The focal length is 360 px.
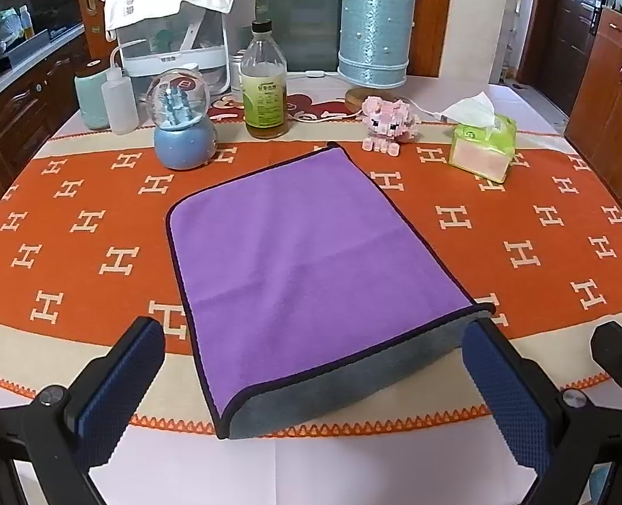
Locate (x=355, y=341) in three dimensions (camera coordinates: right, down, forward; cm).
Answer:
(4.4, 8.8, 34.3)

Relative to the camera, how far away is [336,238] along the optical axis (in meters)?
0.43

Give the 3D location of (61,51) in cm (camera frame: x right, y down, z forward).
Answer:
(-135.4, -104.0, 133.4)

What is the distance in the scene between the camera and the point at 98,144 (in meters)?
0.58

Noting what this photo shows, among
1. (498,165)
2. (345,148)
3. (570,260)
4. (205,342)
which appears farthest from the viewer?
(345,148)

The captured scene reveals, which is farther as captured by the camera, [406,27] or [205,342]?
[406,27]

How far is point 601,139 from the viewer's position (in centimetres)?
154.4

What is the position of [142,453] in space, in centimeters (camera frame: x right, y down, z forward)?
(-15.2, 18.8, 26.2)

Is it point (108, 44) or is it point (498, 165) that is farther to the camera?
point (108, 44)

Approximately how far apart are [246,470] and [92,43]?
3.405 feet

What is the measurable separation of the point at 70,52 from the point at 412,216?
2.04 metres

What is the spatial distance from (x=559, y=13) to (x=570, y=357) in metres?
3.39

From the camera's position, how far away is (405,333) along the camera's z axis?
0.32m

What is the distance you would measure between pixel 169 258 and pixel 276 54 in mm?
342

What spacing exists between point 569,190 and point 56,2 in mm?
2594

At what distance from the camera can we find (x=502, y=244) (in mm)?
429

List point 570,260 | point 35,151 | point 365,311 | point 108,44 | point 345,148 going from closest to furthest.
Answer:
point 365,311
point 570,260
point 345,148
point 108,44
point 35,151

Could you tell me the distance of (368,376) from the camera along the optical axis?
30.6 centimetres

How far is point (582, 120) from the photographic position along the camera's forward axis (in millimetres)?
1681

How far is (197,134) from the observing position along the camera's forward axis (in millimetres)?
488

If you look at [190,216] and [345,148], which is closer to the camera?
[190,216]

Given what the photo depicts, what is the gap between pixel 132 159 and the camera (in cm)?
54.6

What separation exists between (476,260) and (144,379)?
1.341 feet
